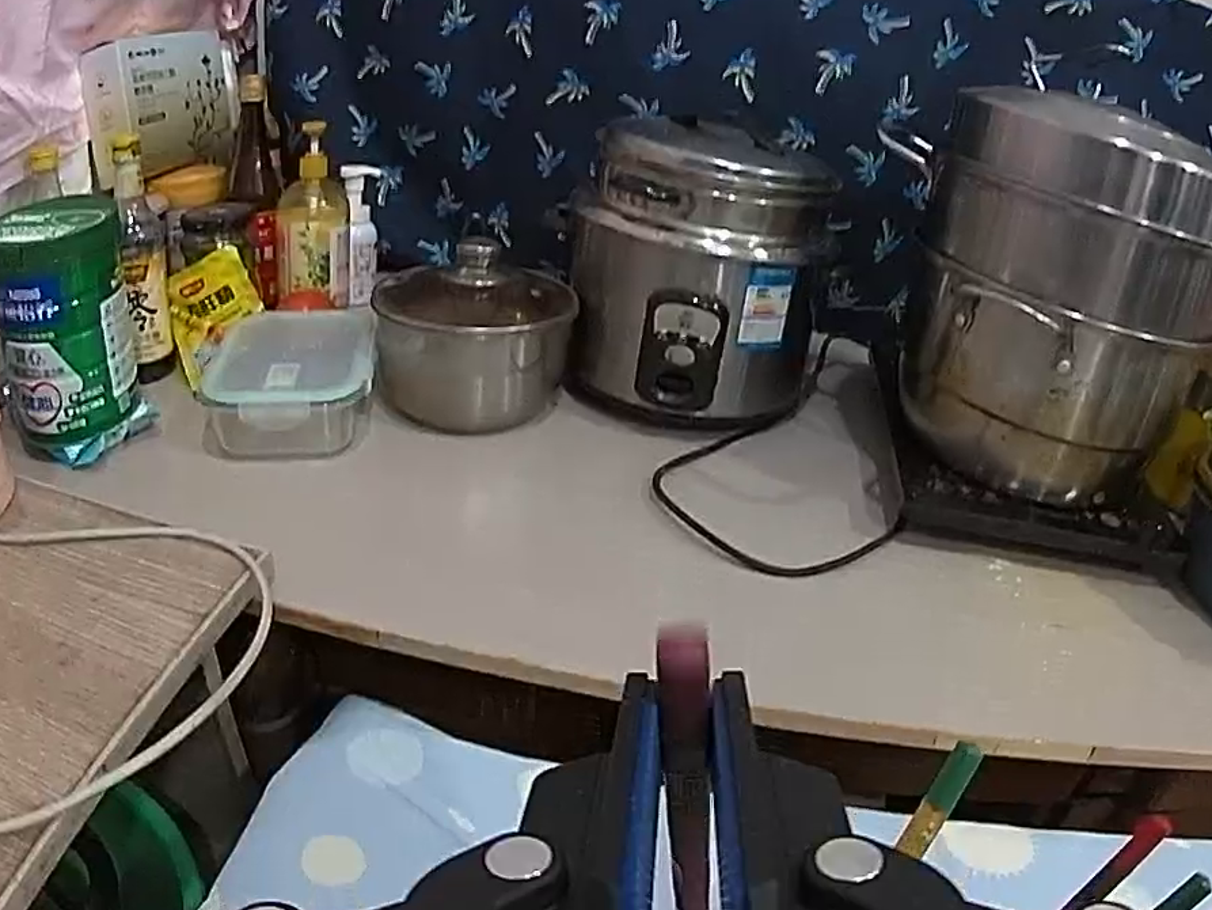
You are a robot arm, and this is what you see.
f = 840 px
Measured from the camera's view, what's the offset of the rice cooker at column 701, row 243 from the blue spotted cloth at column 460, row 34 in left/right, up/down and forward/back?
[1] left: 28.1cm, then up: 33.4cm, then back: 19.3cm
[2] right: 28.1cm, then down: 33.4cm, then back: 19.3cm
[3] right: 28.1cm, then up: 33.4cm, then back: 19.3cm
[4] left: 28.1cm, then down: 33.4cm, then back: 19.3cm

[2] right: 28.1cm, then down: 33.4cm, then back: 19.3cm

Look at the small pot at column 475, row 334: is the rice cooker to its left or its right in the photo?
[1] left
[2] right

[2] right

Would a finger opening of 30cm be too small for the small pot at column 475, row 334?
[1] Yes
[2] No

[2] No

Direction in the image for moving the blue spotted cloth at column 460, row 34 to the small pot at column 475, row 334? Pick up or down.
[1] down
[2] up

[1] down

